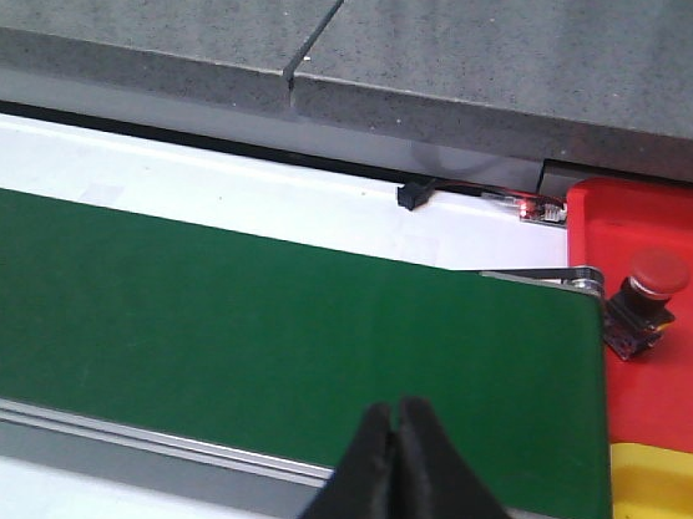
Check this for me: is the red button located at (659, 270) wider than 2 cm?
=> yes
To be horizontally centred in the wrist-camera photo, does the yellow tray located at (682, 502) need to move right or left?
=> left
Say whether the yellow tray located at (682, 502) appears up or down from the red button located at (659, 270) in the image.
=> down
